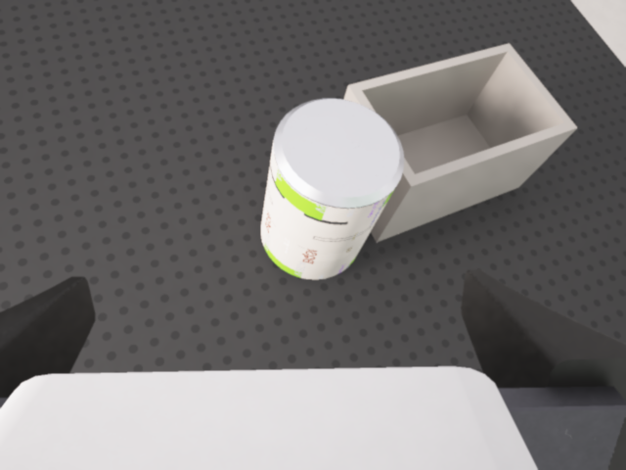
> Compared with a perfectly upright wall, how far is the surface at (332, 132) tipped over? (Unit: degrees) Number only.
90
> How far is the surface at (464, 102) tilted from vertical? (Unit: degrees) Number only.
0
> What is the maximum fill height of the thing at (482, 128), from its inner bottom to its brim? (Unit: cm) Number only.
7
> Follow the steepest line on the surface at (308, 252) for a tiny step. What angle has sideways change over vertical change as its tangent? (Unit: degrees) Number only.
0
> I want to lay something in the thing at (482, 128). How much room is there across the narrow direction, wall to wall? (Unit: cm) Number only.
7
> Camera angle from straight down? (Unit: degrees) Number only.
28
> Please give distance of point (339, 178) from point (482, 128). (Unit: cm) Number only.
22
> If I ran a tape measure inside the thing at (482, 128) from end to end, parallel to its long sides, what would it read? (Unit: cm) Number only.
13
